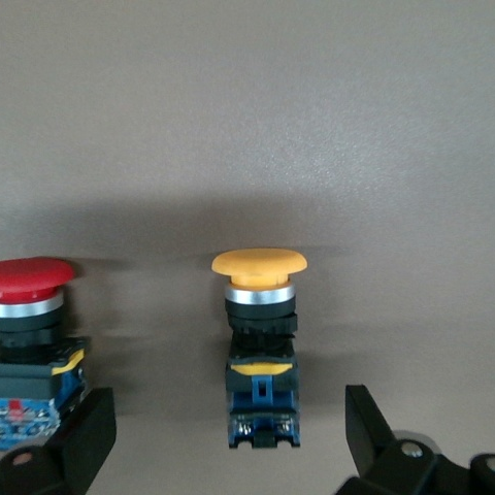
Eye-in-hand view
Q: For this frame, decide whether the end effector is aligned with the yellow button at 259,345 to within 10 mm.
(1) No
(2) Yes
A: (1) No
